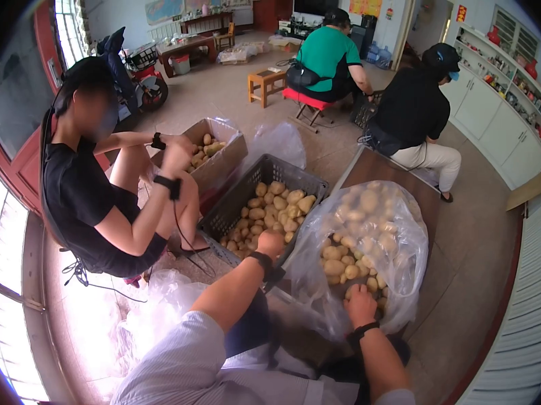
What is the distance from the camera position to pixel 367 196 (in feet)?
2.54

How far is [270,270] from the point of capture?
51.1cm

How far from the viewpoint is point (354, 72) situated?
1.12 metres

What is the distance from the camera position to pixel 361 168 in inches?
39.46

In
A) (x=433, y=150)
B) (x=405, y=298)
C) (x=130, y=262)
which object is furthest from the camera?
(x=433, y=150)

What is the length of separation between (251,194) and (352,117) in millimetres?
1281

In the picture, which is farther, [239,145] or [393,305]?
[239,145]

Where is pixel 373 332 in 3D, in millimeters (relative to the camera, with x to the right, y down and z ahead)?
(254, 320, 394)

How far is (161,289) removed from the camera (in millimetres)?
721

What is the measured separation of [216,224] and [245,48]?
2939mm

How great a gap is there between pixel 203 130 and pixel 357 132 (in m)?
1.28

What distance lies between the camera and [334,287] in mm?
643

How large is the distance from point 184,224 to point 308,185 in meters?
0.58

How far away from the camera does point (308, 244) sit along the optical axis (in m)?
0.71

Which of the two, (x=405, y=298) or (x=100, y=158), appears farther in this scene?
(x=100, y=158)

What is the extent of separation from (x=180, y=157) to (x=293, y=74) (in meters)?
1.09

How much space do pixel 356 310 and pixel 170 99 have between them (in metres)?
2.69

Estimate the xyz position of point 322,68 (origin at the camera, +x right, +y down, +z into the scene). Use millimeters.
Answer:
(330, -887, 1135)

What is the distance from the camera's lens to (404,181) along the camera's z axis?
0.96 metres

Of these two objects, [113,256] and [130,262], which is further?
[130,262]

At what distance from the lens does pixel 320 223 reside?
722 millimetres

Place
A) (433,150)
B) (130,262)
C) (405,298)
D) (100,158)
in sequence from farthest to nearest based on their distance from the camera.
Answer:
1. (100,158)
2. (433,150)
3. (130,262)
4. (405,298)

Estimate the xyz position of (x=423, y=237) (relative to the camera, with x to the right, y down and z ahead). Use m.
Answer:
(0.526, 0.115, 0.566)
